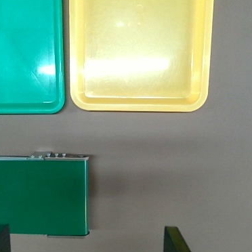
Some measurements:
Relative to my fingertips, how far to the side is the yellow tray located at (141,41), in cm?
8.2 centimetres to the right, approximately.
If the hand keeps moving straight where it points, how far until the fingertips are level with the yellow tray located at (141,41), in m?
Still 0.377 metres.
